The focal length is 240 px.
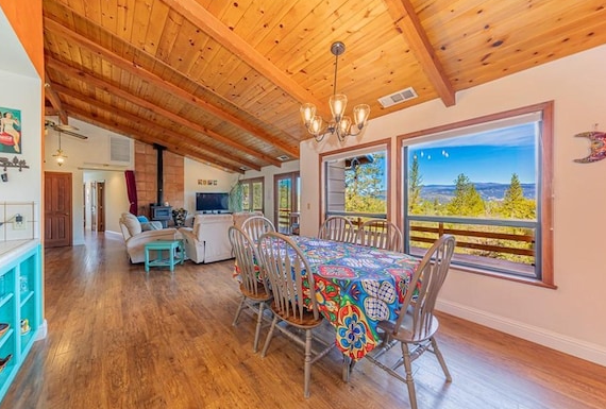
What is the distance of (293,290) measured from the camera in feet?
5.27

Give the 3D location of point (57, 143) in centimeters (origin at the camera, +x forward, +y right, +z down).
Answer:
(606, -652, -160)

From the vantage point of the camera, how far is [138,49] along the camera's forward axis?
2814 mm

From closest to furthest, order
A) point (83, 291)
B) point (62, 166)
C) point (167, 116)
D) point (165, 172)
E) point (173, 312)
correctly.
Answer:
point (173, 312) → point (83, 291) → point (167, 116) → point (62, 166) → point (165, 172)

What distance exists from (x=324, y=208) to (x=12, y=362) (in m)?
3.85

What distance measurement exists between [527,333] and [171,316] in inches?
133

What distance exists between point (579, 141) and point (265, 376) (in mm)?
3015

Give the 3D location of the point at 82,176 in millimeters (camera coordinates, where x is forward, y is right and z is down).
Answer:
(6397, -6159, -764)

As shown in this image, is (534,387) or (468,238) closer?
(534,387)

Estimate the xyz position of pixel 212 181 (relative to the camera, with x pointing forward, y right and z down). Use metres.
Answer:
(8.73, -3.37, -0.85)

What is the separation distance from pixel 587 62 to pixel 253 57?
9.18ft

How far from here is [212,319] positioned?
8.08 ft

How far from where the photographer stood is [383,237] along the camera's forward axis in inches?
101

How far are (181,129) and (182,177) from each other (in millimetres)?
2650

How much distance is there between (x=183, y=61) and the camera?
2919 mm

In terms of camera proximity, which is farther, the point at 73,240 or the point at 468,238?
the point at 73,240

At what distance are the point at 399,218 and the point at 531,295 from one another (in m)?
1.38

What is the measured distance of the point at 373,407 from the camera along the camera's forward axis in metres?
1.47

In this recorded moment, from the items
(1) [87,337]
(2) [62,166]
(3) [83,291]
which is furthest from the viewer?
(2) [62,166]

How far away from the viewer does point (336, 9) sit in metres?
2.05

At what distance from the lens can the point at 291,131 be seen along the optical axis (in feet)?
14.3

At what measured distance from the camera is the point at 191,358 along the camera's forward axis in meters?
1.84

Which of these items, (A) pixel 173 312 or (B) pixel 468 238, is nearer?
(A) pixel 173 312
